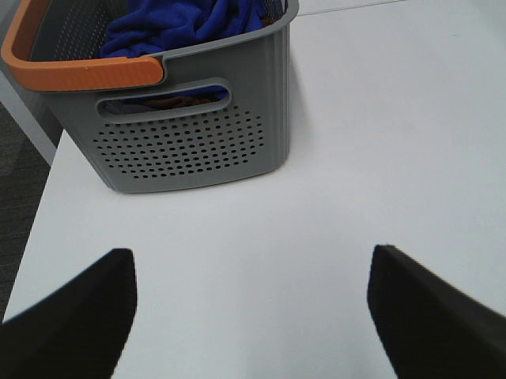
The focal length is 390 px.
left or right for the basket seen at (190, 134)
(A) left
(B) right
(A)
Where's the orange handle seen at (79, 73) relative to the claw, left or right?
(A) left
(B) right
(A)
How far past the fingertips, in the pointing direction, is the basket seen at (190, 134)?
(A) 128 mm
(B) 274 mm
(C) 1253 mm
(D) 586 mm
(B)
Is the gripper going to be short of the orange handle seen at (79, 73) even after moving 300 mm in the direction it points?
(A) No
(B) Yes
(A)
